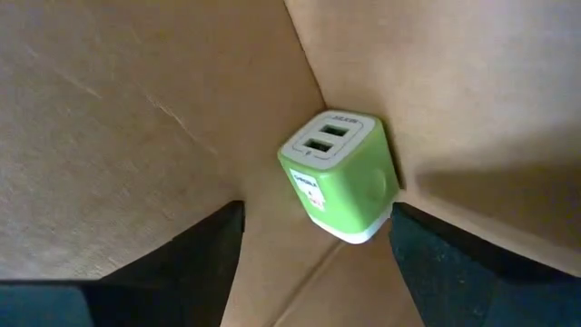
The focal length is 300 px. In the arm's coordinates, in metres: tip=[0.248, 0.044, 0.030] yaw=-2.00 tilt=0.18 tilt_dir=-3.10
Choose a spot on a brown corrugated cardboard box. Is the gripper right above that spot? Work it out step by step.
Brown corrugated cardboard box: pixel (137, 109)
Going straight down, the gripper lands at: (315, 210)
Error right in the picture ≈ -0.053 m
Error up in the picture ≈ 0.042 m
Picture right, in the arm's axes = (cos(yaw), sin(yaw)) = (cos(-2.00), sin(-2.00)) = (-0.416, -0.909)
Picture up, in the arm's axes = (-sin(yaw), cos(yaw)) = (0.909, -0.416)
Move = error right × picture right + error up × picture up = -0.053 × (-0.416, -0.909) + 0.042 × (0.909, -0.416) = (0.060, 0.031) m
Target = tip + move = (0.248, 0.044) + (0.060, 0.031) = (0.308, 0.075) m
Distance to move = √(0.060² + 0.031²) = 0.068 m
Lined up (within 0.02 m)? 0.068 ≥ 0.02, so no
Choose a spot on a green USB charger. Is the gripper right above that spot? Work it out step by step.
Green USB charger: pixel (340, 175)
Going straight down, the gripper lands at: (315, 210)
Error right in the picture ≈ 0.006 m
Error up in the picture ≈ 0.020 m
Picture right, in the arm's axes = (cos(yaw), sin(yaw)) = (cos(-2.00), sin(-2.00)) = (-0.416, -0.909)
Picture up, in the arm's axes = (-sin(yaw), cos(yaw)) = (0.909, -0.416)
Move = error right × picture right + error up × picture up = 0.006 × (-0.416, -0.909) + 0.020 × (0.909, -0.416) = (0.016, -0.014) m
Target = tip + move = (0.248, 0.044) + (0.016, -0.014) = (0.264, 0.030) m
Distance to move = √(0.016² + (-0.014)²) = 0.021 m
Lined up (within 0.02 m)? 0.021 ≥ 0.02, so no
